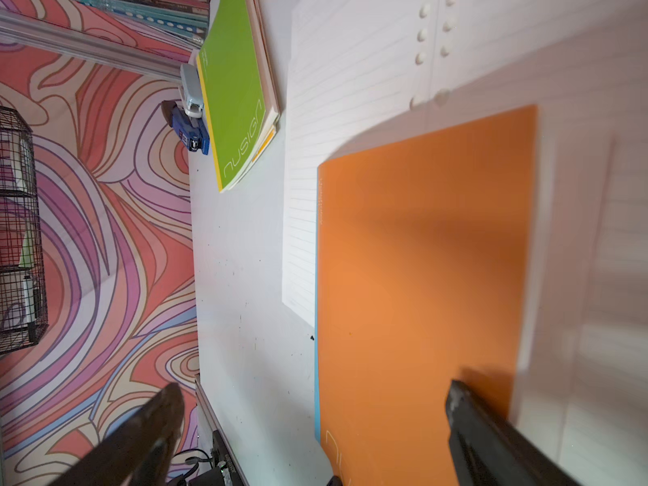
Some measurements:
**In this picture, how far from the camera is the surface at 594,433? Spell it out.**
Ten centimetres

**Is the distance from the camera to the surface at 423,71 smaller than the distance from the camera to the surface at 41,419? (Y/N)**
Y

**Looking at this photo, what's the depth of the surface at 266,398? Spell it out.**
Thirty-three centimetres

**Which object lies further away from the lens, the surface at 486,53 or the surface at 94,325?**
The surface at 94,325

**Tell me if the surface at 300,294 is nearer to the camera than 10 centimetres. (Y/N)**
N

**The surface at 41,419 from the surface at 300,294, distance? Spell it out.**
Seventy centimetres

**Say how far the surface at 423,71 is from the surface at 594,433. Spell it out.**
Fifteen centimetres

